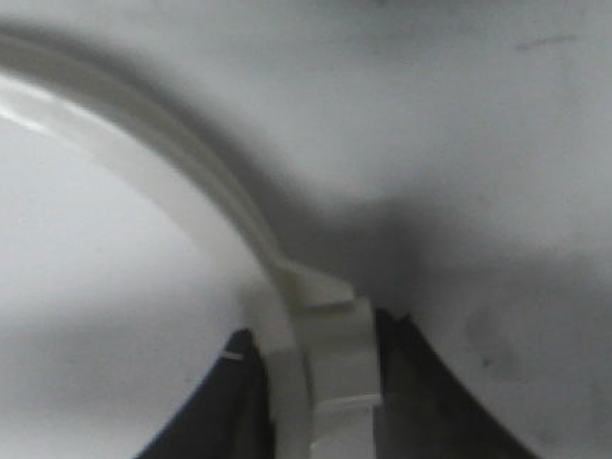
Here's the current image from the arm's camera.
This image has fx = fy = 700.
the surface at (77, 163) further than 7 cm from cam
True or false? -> true
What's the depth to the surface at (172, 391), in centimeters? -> 13.1
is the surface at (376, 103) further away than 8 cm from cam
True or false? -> true
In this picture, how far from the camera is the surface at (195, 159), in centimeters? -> 10.8
